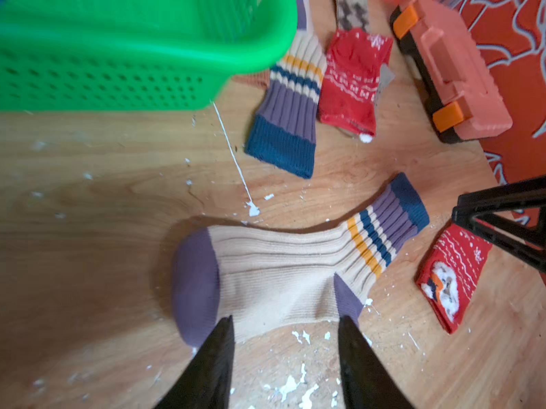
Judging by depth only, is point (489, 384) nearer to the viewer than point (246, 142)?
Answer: No
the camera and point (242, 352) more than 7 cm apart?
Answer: Yes
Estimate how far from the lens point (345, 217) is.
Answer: 24.7 cm
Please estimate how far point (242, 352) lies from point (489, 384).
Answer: 31.7 cm
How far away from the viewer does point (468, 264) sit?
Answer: 30.3 cm
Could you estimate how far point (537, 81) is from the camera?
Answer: 41.3 cm
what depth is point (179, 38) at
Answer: 10.4 cm
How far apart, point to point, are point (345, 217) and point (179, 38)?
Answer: 20.6 cm
